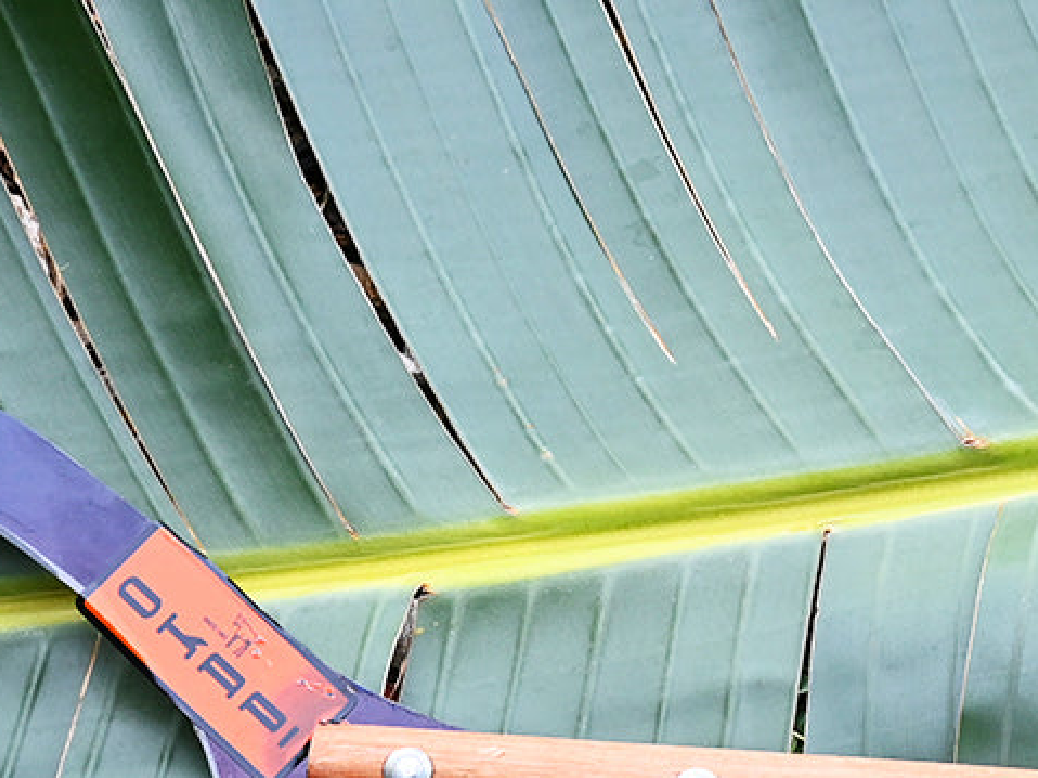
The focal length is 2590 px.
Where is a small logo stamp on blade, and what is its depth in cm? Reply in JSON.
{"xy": [217, 655], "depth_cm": 75.1}
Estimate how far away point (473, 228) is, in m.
0.789
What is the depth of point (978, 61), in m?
0.788
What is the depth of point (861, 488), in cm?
77.1
